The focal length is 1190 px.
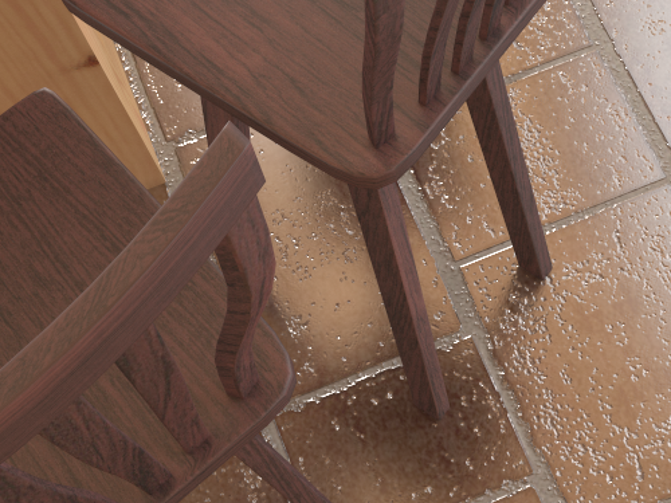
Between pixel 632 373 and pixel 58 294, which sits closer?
pixel 58 294

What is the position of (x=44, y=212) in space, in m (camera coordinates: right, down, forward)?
(-0.28, -0.04, 1.20)

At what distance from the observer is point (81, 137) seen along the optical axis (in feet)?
4.03

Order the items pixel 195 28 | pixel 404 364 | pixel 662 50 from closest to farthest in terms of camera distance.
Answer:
pixel 195 28 < pixel 404 364 < pixel 662 50

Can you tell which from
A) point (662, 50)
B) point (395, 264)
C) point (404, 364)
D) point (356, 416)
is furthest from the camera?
point (662, 50)

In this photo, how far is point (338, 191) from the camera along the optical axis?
2.13 m

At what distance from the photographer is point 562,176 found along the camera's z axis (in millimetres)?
2094

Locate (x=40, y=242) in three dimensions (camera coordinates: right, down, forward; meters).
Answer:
(-0.28, -0.01, 1.19)

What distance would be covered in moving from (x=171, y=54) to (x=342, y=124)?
0.65 feet

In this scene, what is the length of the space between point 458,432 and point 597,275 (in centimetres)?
37

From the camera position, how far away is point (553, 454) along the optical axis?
1.89 metres

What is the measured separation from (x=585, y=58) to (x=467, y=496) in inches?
33.4

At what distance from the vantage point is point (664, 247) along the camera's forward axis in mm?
2015

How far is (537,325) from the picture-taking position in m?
1.99

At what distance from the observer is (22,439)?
0.66m

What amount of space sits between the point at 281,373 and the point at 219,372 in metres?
0.09

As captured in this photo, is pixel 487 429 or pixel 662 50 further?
pixel 662 50

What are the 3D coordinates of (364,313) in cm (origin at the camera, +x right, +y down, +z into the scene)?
(5, 11, 203)

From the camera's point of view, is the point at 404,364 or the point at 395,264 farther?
the point at 404,364

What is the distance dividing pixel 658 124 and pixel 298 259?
2.26ft

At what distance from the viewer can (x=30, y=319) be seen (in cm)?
115

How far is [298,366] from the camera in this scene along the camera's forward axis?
201 centimetres

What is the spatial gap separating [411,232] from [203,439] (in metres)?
1.06
